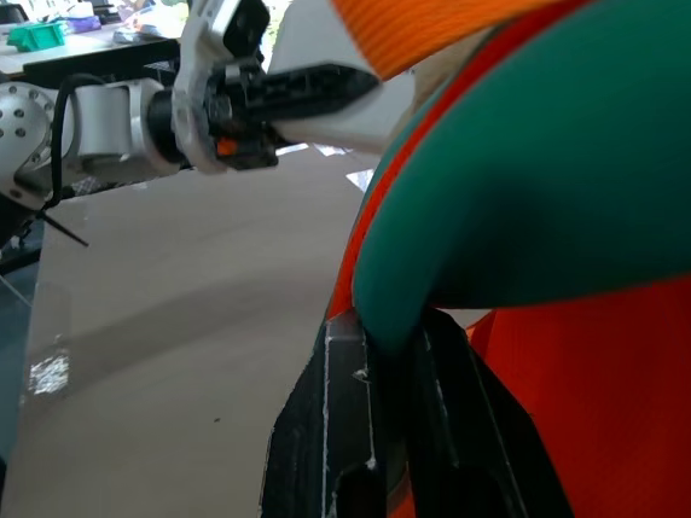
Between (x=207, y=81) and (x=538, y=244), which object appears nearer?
(x=538, y=244)

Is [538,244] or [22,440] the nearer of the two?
[538,244]

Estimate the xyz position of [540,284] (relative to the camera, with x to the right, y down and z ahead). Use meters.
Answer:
(0.033, 0.004, 0.080)

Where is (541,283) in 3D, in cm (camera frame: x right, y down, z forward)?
(3.3, 0.4, 8.0)

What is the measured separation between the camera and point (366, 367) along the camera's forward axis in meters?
0.068

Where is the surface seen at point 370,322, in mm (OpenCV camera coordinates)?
(4, 10, 76)

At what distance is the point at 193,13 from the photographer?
0.886ft

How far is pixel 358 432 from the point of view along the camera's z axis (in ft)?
0.198

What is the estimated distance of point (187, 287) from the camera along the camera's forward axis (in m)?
0.441

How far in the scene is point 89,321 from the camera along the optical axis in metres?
0.410

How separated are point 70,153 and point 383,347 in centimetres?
28.4

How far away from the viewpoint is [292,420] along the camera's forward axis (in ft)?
0.214

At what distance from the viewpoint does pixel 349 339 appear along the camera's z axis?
7.3 centimetres

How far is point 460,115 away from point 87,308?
1.446ft

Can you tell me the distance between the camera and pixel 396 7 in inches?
2.65

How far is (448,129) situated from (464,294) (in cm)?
2.9

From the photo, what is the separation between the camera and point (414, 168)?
0.070 meters

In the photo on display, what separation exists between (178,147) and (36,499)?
227 millimetres

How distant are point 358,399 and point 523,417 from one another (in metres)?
0.023

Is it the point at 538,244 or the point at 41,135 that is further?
the point at 41,135

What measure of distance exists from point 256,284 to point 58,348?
6.74 inches
